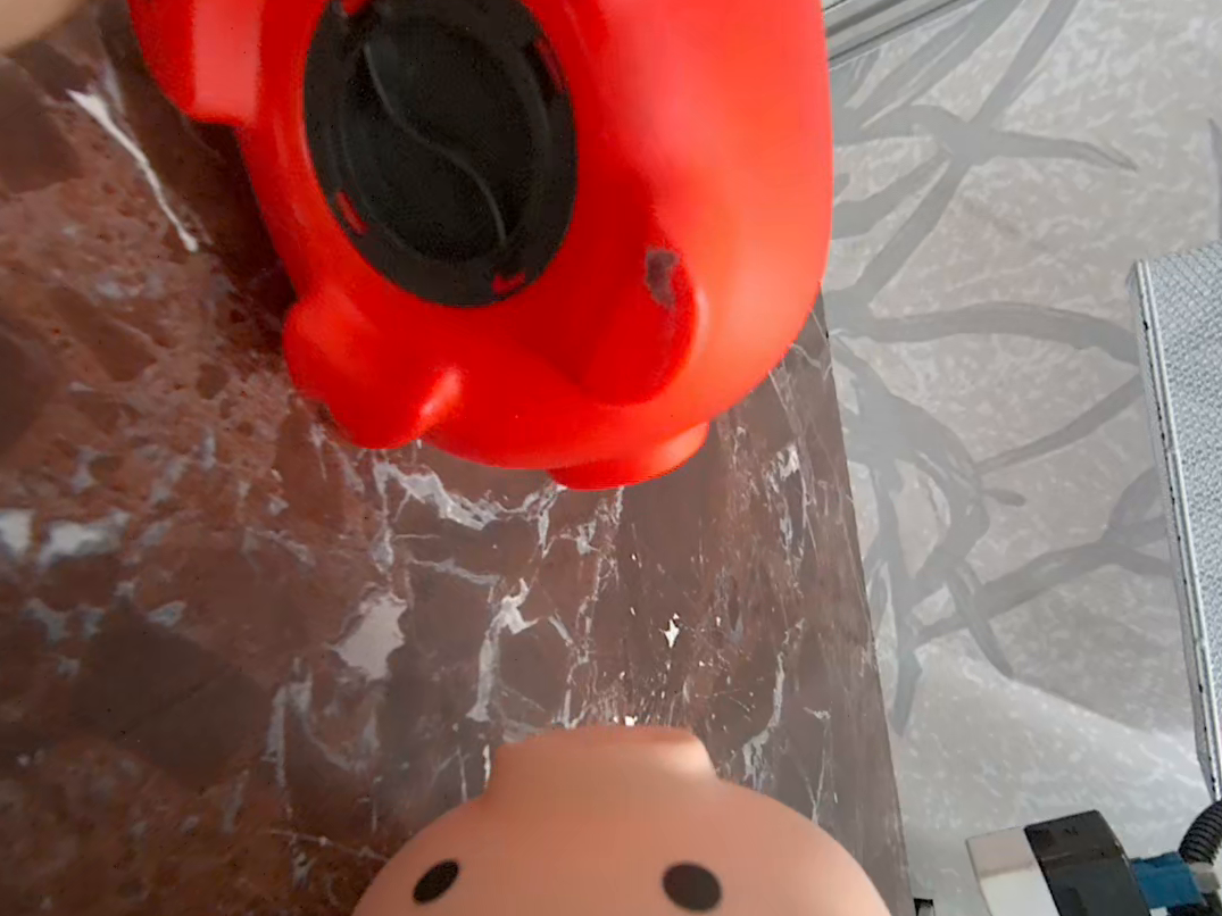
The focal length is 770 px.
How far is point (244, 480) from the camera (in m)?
0.14
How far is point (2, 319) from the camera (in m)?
0.11
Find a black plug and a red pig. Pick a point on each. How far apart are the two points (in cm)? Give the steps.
Black plug: at (437, 130), depth ≈ 11.1 cm
Red pig: at (692, 111), depth ≈ 10.1 cm
Offset across the image ≈ 3.5 cm
Depth offset = 11.1 − 10.1 = 1.0 cm
Distance = √(offset across the image² + depth offset²) = √(3.5² + 1.0²) = 3.6 cm
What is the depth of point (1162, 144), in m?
0.58
